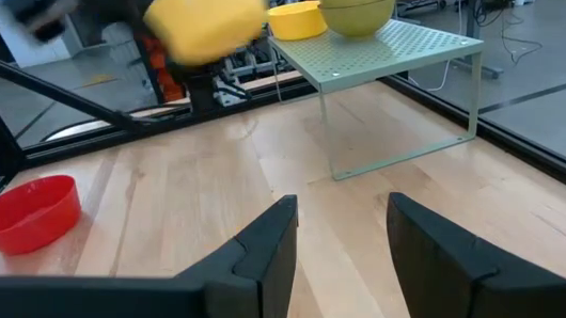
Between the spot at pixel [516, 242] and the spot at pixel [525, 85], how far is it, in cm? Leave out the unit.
270.9
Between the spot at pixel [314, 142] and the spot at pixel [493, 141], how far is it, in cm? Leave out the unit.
25.6
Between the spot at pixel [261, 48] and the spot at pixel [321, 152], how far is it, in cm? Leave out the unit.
197.1
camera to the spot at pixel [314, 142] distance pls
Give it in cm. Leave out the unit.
55.1
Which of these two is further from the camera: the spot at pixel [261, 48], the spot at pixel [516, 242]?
spot at pixel [261, 48]
